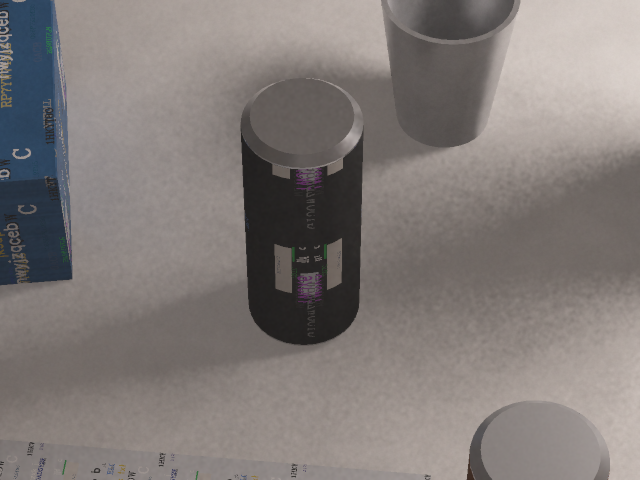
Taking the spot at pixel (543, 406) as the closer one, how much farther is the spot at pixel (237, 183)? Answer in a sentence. The difference in camera distance, the spot at pixel (237, 183) minus the spot at pixel (543, 406), is 25.1 cm.
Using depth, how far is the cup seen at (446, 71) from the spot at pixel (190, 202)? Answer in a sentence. The real-world distance between the cup seen at (446, 71) and the spot at pixel (190, 202) is approximately 14.4 cm.
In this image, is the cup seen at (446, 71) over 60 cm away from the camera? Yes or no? yes
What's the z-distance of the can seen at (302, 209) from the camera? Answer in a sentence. The z-distance from the camera to the can seen at (302, 209) is 88.2 cm.
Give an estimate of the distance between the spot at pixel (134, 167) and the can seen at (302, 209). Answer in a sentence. From the spot at pixel (134, 167) to the can seen at (302, 209) it is 17.8 cm.
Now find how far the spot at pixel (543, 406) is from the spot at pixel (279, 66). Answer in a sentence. The spot at pixel (543, 406) lies at a distance from the spot at pixel (279, 66) of about 35.7 cm.
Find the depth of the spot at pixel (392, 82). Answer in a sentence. From the lens, the spot at pixel (392, 82) is about 103.4 cm away.
